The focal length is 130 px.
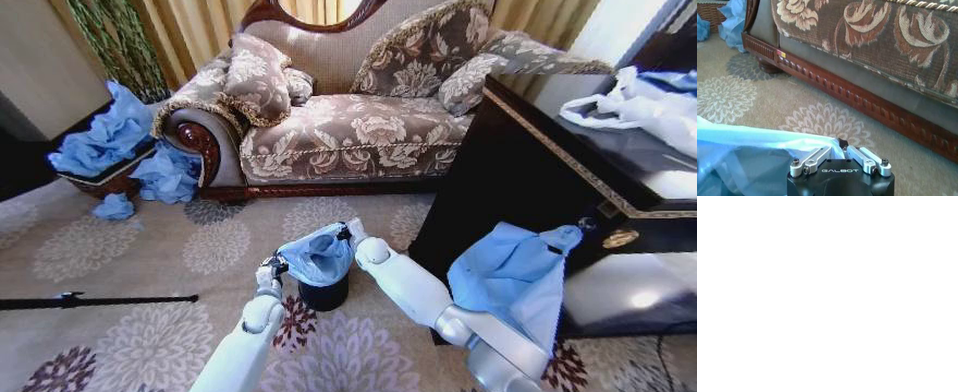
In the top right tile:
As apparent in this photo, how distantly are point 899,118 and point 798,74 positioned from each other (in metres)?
0.502

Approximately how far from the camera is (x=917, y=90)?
41.2 centimetres

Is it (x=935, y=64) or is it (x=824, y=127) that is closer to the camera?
(x=935, y=64)

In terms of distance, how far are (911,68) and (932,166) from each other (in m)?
0.410

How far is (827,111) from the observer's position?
70.5 centimetres

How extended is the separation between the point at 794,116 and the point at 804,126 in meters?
0.070

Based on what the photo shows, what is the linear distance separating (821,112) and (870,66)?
1.100ft

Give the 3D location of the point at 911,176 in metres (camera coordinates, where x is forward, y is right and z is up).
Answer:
(0.535, 0.336, -0.232)

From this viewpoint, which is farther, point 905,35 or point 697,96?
point 697,96

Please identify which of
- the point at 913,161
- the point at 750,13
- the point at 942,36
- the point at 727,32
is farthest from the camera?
the point at 727,32

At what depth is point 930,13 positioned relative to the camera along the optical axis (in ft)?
1.123

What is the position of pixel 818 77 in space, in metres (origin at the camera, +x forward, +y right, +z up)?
(0.643, -0.048, 0.085)

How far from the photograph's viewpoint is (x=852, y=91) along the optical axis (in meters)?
0.594

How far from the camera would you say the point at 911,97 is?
50.3 centimetres

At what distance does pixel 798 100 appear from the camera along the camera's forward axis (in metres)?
0.722

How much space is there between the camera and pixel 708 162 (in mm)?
195

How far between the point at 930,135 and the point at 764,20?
839 millimetres

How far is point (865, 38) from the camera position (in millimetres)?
416

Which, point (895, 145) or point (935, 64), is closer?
point (935, 64)

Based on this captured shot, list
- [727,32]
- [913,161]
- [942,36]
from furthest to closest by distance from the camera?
[727,32] > [913,161] > [942,36]

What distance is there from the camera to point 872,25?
0.399 metres

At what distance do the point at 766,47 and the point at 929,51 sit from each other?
72.7 cm

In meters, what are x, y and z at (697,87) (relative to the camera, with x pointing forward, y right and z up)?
(0.658, -0.656, 0.047)
